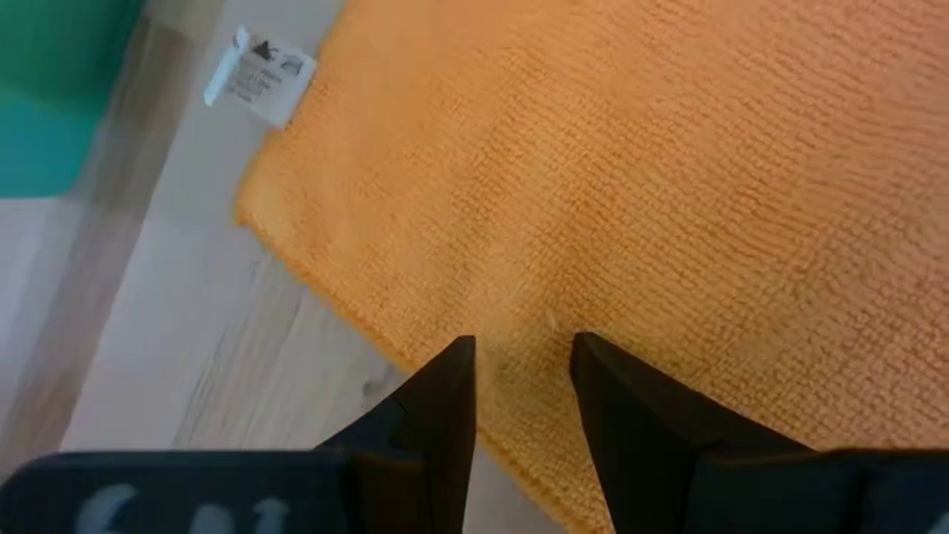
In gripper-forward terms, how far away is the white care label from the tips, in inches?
2.0
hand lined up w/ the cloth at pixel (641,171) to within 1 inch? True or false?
false
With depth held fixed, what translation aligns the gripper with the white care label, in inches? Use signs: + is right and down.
-2.8, -2.5
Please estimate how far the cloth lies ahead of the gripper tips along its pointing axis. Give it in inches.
0.4
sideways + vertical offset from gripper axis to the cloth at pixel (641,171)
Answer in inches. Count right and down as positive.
1.0, -1.6
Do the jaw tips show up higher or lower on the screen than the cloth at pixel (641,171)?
lower
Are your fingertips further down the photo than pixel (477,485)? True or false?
false
